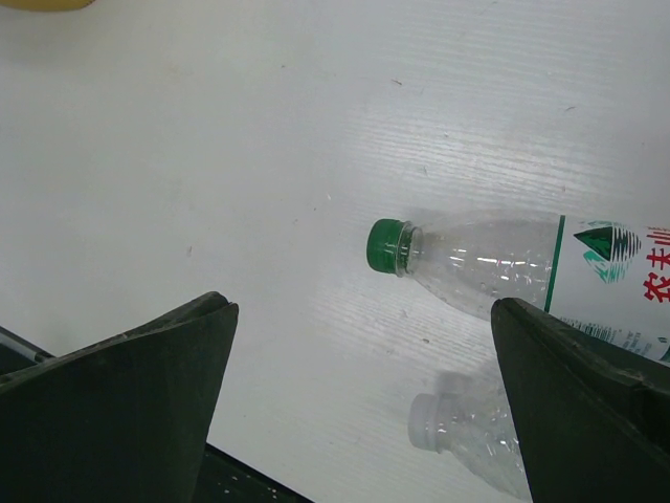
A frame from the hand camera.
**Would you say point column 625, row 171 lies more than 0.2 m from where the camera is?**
Yes

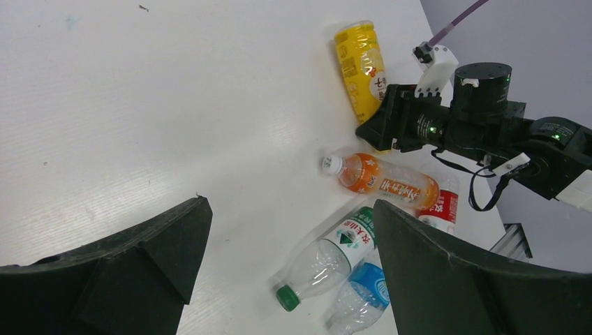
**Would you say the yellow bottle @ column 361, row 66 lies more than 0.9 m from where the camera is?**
No

